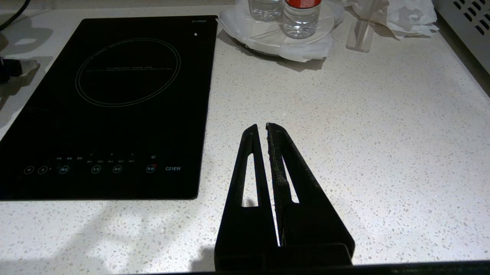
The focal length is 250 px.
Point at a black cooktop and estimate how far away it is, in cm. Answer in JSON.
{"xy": [102, 141], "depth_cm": 36.8}
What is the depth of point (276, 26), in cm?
47.5
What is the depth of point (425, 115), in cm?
39.0
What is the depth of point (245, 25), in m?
0.470
